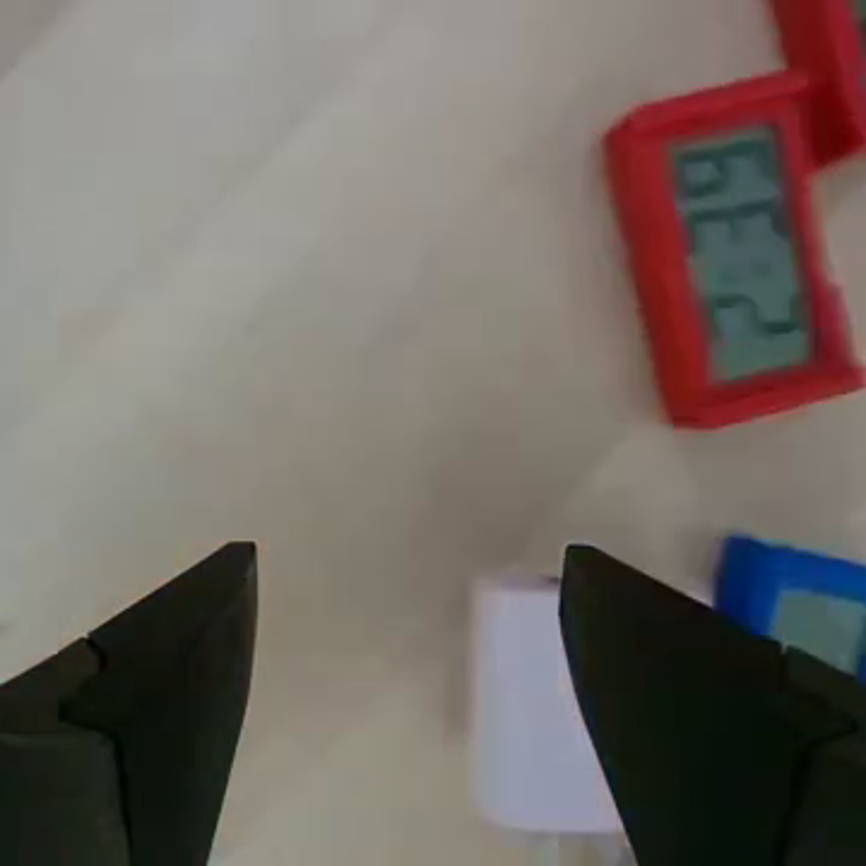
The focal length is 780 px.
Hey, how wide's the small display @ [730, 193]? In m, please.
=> 0.021 m
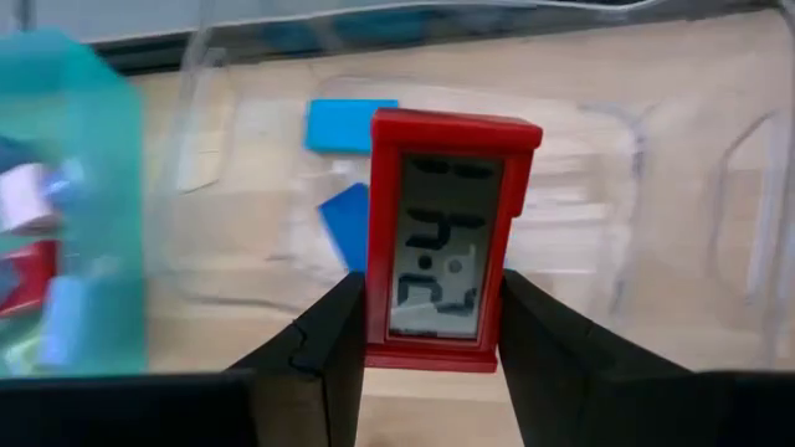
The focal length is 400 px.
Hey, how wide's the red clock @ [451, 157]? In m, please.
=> 0.030 m
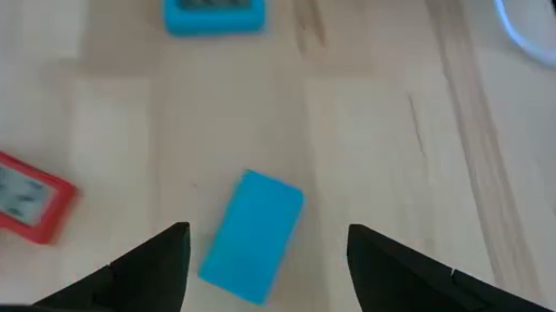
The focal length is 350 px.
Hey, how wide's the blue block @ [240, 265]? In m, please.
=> 0.035 m
